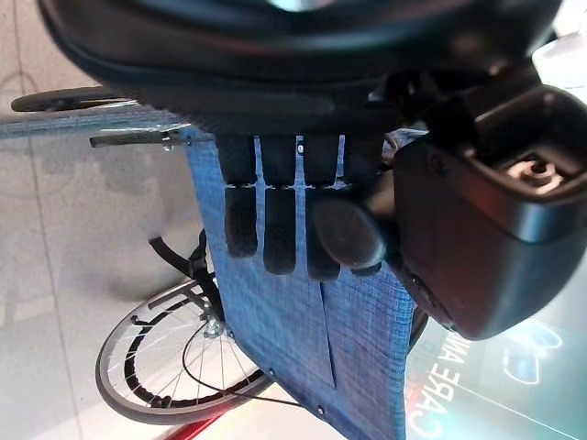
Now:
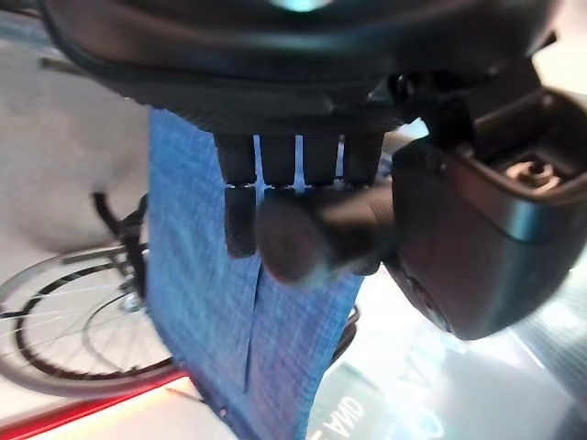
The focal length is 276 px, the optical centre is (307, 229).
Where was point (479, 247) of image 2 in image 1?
on the gripper
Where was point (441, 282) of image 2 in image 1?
on the gripper
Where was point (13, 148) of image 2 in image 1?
[83, 222]
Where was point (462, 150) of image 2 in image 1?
on the gripper
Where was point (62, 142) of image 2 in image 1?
[119, 205]
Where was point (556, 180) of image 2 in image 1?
on the gripper
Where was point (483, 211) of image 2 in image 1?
on the gripper
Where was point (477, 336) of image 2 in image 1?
on the gripper
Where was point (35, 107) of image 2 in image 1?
[90, 183]
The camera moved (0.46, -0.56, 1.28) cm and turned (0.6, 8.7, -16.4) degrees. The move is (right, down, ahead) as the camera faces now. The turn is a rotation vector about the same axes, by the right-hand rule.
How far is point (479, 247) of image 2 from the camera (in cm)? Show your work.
In image 1: it moves with the camera, so can't triangulate
Depth by eye ≈ 5.7 cm
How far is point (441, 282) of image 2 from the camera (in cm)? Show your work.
In image 1: it moves with the camera, so can't triangulate
Depth by eye ≈ 7.2 cm
